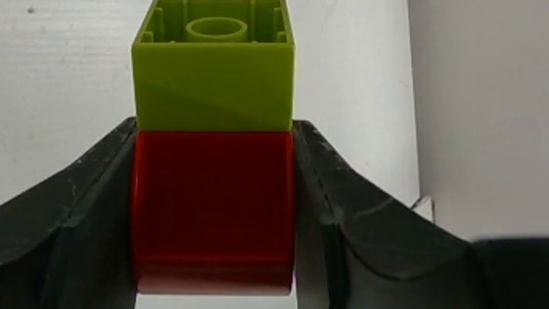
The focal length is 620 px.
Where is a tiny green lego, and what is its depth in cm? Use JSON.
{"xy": [211, 59], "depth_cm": 12.2}
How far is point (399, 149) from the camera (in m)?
0.721
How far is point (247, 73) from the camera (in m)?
0.124
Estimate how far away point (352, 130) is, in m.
0.566
